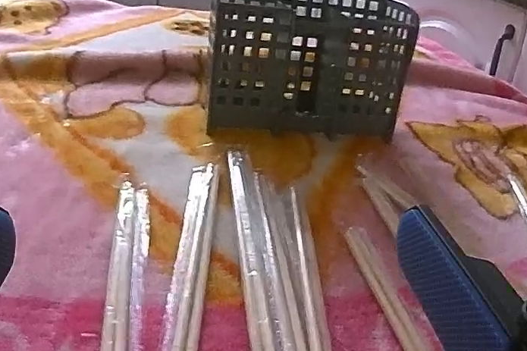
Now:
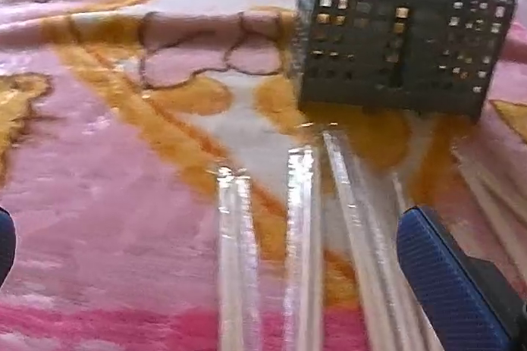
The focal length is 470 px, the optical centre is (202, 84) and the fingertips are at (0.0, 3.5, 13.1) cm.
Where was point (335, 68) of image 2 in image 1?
[242, 95]
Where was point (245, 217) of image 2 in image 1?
[140, 223]
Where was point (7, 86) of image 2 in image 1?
out of view
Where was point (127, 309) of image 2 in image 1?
[24, 297]
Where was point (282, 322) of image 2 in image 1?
[164, 312]
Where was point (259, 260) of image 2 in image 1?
[149, 259]
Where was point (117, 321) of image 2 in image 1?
[15, 306]
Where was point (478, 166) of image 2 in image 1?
[382, 180]
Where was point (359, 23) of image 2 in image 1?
[264, 53]
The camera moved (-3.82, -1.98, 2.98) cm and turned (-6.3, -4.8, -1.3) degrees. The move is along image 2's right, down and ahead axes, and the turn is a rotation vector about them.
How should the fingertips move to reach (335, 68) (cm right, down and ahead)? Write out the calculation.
In image 1: (242, 95)
Lens distortion: too large to triangulate
Depth by eye ≈ 34.9 cm
Right of the camera ≈ 10.2 cm
Down from the camera ≈ -1.2 cm
Offset = (right, down, depth) − fingertips = (10.2, -1.2, 34.9) − (0.0, 3.5, 13.1) = (10.2, -4.7, 21.8) cm
Between the fingers? no
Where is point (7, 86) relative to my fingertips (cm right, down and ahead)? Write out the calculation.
In image 1: out of view, so can't triangulate
Depth by eye ≈ 34.7 cm
Right of the camera ≈ -15.3 cm
Down from the camera ≈ 0.1 cm
Offset = (right, down, depth) − fingertips = (-15.3, 0.1, 34.7) − (0.0, 3.5, 13.1) = (-15.3, -3.4, 21.6) cm
Between the fingers? no
